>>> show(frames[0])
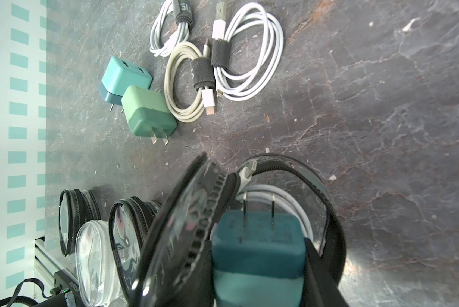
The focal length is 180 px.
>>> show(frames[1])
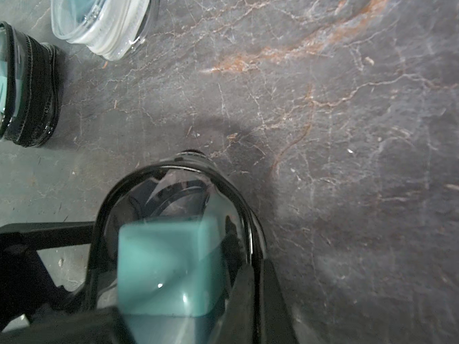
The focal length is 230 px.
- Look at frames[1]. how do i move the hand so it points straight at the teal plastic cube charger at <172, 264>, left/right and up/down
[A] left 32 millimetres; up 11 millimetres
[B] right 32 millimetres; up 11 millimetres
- A
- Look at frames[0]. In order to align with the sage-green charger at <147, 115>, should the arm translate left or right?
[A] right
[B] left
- B
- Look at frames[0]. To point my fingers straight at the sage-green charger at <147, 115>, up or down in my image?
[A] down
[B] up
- B
